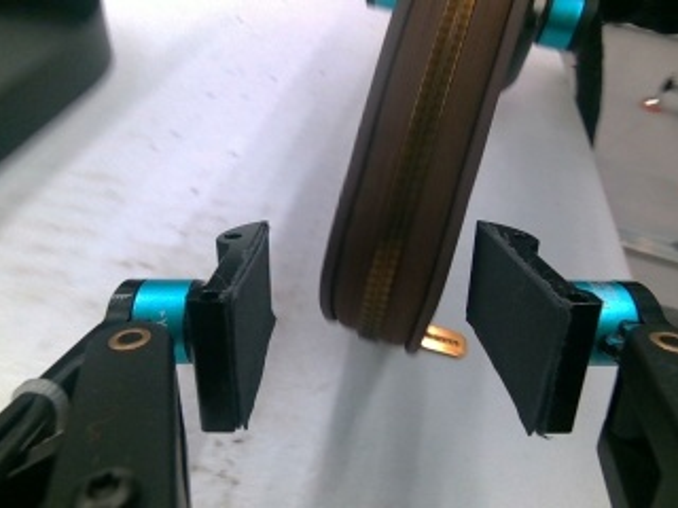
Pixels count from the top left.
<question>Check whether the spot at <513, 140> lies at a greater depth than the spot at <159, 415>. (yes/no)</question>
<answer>yes</answer>
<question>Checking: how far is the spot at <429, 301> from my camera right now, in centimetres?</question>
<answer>11.9cm</answer>
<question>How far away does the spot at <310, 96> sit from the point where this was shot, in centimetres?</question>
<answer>27.3cm</answer>
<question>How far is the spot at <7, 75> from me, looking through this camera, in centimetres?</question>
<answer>24.5cm</answer>
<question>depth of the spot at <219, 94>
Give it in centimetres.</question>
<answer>26.1cm</answer>
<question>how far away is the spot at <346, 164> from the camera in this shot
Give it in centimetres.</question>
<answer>23.3cm</answer>
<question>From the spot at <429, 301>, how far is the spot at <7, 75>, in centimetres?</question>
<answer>26.4cm</answer>
